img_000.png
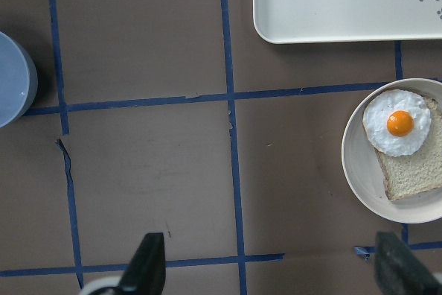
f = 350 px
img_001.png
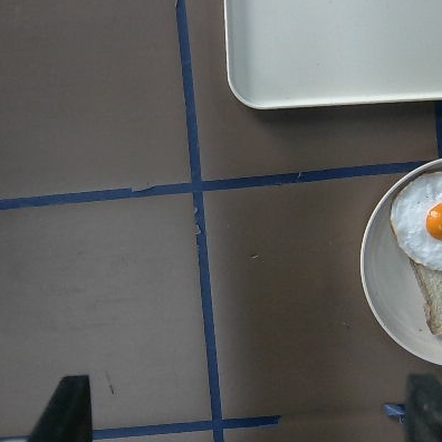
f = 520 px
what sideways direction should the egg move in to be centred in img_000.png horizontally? left
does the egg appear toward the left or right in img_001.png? right
